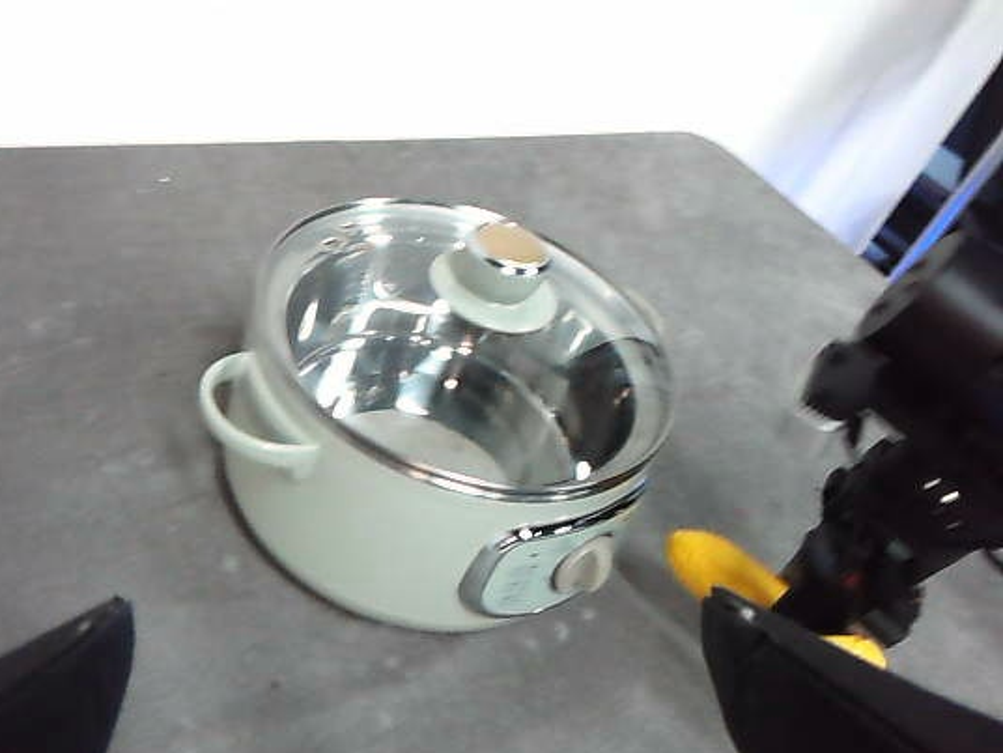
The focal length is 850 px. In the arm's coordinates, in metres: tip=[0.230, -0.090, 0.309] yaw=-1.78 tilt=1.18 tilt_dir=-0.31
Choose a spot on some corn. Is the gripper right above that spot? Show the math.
Corn: pixel (718, 563)
Spot straight below the gripper: below the image
Error right in the image ~ 0.237 m
Error up in the image ~ 0.237 m
Image right, in the arm's axes = (cos(yaw), sin(yaw)) = (cos(-1.78), sin(-1.78)) = (-0.208, -0.978)
Image up, in the arm's axes = (-sin(yaw), cos(yaw)) = (0.978, -0.208)
Move = error right * image right + error up * image up = 0.237 * (-0.208, -0.978) + 0.237 * (0.978, -0.208) = (0.182, -0.281) m
Target = tip + move = (0.230, -0.090) + (0.182, -0.281) = (0.412, -0.371) m
Distance to move = sqrt(0.182**2 + (-0.281)**2) = 0.335 m
Lined up (within 0.02 m)? 0.335 >= 0.02, so no
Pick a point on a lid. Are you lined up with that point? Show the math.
Lid: pixel (464, 357)
Spot straight below the gripper: below the image
Error right in the image ~ 0.084 m
Error up in the image ~ 0.370 m
Image right, in the arm's axes = (cos(yaw), sin(yaw)) = (cos(-1.78), sin(-1.78)) = (-0.208, -0.978)
Image up, in the arm's axes = (-sin(yaw), cos(yaw)) = (0.978, -0.208)
Move = error right * image right + error up * image up = 0.084 * (-0.208, -0.978) + 0.370 * (0.978, -0.208) = (0.344, -0.159) m
Target = tip + move = (0.230, -0.090) + (0.344, -0.159) = (0.574, -0.249) m
Distance to move = sqrt(0.344**2 + (-0.159)**2) = 0.379 m
Lined up (within 0.02 m)? 0.379 >= 0.02, so no
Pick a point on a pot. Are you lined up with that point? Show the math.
Pot: pixel (352, 524)
Spot straight below the gripper: below the image
Error right in the image ~ 0.016 m
Error up in the image ~ 0.199 m
Image right, in the arm's axes = (cos(yaw), sin(yaw)) = (cos(-1.78), sin(-1.78)) = (-0.208, -0.978)
Image up, in the arm's axes = (-sin(yaw), cos(yaw)) = (0.978, -0.208)
Move = error right * image right + error up * image up = 0.016 * (-0.208, -0.978) + 0.199 * (0.978, -0.208) = (0.191, -0.057) m
Target = tip + move = (0.230, -0.090) + (0.191, -0.057) = (0.421, -0.147) m
Distance to move = sqrt(0.191**2 + (-0.057)**2) = 0.199 m
Lined up (within 0.02 m)? 0.199 >= 0.02, so no
